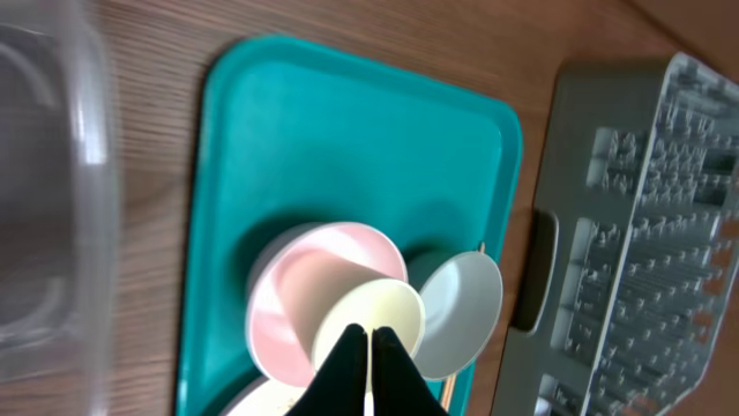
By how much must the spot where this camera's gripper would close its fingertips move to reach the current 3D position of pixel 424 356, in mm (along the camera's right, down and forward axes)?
(50, 104, 257)

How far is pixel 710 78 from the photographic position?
39.5 centimetres

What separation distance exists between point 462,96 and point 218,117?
0.201 m

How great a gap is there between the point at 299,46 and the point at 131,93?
0.100m

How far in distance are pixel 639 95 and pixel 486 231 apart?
19.4cm

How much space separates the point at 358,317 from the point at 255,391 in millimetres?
112

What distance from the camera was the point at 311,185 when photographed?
0.276 metres

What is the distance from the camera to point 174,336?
0.248 metres

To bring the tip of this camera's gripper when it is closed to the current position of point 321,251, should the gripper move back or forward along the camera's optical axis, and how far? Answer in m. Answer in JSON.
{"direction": "forward", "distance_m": 0.171}

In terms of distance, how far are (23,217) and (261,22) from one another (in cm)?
16.8

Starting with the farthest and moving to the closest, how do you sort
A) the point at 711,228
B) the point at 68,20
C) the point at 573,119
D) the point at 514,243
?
the point at 711,228 > the point at 514,243 > the point at 573,119 > the point at 68,20

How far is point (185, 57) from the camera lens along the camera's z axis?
0.215 meters

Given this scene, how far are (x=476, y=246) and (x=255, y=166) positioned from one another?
0.814 ft

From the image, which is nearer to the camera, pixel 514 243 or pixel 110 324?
pixel 110 324

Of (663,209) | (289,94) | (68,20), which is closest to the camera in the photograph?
(68,20)

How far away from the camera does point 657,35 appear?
20.40 inches

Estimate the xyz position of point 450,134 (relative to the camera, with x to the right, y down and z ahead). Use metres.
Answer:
(0.072, -0.068, 0.341)

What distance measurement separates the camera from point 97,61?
0.623 ft

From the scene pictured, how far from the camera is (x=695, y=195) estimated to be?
617 millimetres

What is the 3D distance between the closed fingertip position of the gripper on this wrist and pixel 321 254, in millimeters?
173

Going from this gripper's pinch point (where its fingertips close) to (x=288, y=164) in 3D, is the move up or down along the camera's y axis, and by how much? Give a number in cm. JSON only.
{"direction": "up", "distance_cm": 6.5}

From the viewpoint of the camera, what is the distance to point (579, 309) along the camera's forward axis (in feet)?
1.334

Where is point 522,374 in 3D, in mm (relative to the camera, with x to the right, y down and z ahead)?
(186, 204, 461)

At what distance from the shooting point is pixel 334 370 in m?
0.068

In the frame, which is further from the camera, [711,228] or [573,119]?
[711,228]

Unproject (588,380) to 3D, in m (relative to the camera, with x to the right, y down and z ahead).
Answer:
(0.234, 0.185, 0.402)

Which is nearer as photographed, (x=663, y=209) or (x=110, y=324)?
(x=110, y=324)
